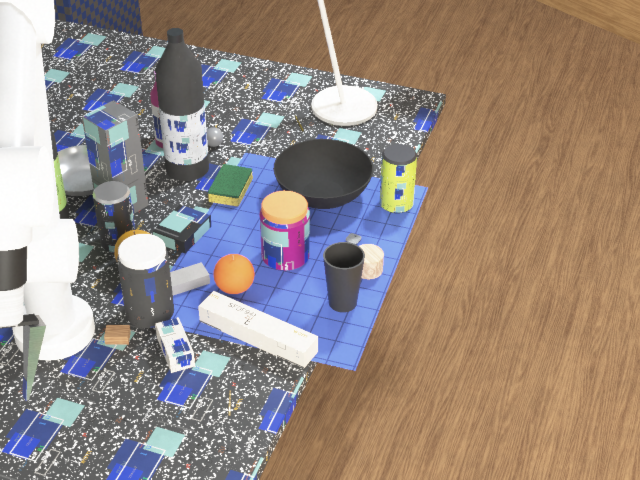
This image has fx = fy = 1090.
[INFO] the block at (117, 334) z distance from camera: 1.83 meters.
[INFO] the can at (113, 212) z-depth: 1.95 meters.
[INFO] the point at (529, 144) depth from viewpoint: 3.53 meters.
